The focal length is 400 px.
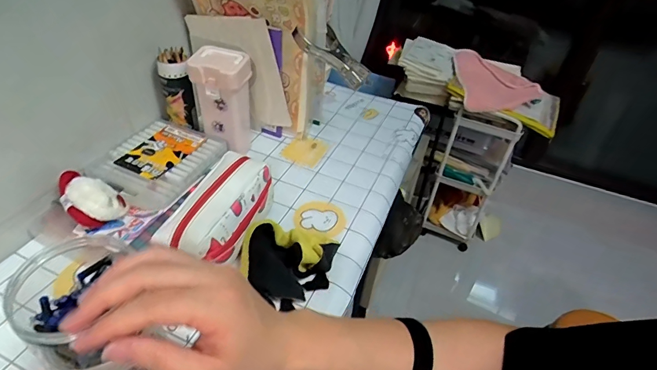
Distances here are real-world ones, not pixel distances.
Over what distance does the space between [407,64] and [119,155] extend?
96.7cm

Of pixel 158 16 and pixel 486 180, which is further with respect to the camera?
pixel 486 180

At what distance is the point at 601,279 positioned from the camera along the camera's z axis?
1.672 m

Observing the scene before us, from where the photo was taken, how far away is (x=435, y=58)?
1345 mm

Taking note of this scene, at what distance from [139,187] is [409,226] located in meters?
0.532

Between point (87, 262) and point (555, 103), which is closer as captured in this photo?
point (87, 262)

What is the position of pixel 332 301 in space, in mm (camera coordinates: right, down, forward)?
(5, 152, 518)

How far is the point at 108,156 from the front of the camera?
616 mm

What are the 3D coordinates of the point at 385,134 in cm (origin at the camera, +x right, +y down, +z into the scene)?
(11.6, -10.3, 80.7)

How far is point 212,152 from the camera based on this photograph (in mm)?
645

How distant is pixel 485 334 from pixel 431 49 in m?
1.196

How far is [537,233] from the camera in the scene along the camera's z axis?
67.00 inches

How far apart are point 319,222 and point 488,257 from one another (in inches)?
53.71

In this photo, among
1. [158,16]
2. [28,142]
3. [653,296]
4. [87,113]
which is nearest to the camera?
[28,142]

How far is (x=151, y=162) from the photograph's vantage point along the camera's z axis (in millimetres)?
600

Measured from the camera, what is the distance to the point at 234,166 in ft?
1.865

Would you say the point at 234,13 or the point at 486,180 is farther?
the point at 486,180

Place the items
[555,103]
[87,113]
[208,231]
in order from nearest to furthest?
[208,231], [87,113], [555,103]

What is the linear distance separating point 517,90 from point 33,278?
136.7 cm

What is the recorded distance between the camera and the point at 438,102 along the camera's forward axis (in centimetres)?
135.9

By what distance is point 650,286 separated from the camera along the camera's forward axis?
5.363ft

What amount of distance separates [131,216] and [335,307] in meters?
0.305

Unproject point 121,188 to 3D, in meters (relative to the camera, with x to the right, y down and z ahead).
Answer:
(-0.298, 0.005, 0.572)
